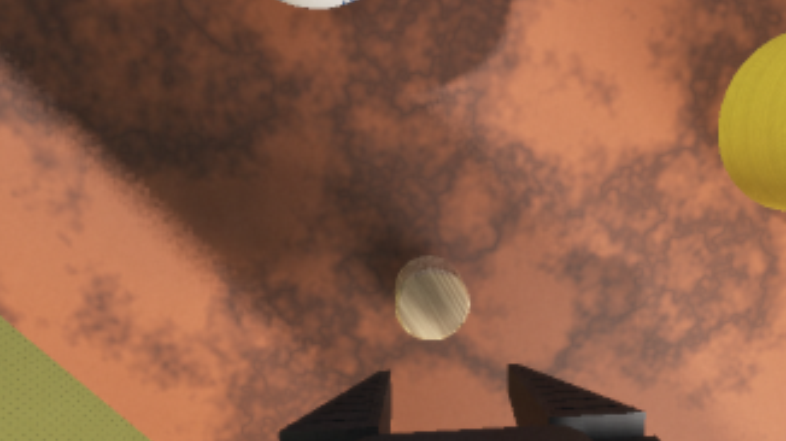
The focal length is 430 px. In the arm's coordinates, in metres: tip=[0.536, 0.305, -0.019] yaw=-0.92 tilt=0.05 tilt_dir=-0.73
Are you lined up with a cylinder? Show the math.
Cylinder: pixel (430, 297)
Where the gripper would land: (436, 327)
Gap right in the image ≈ -0.003 m
Gap up in the image ≈ 0.024 m
Image right, in the arm's axes = (cos(yaw), sin(yaw)) = (cos(-0.92), sin(-0.92)) = (0.606, -0.796)
Image up, in the arm's axes = (-sin(yaw), cos(yaw)) = (0.796, 0.606)
Move = gap right × image right + gap up × image up = -0.003 × (0.606, -0.796) + 0.024 × (0.796, 0.606) = (0.017, 0.017) m
Goal = tip + move = (0.536, 0.305) + (0.017, 0.017) = (0.553, 0.322) m
Distance to move = √(0.017² + 0.017²) = 0.024 m
Lined up (within 0.02 m)? 0.024 ≥ 0.02, so no
